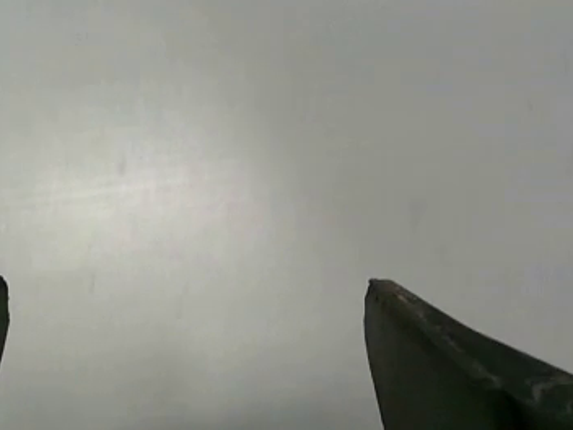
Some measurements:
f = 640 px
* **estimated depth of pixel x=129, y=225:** 26.8cm
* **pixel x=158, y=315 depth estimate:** 26.5cm
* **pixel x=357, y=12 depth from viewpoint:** 29.5cm
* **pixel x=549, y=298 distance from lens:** 28.9cm
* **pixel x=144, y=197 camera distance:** 27.1cm
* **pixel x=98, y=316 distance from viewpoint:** 26.2cm
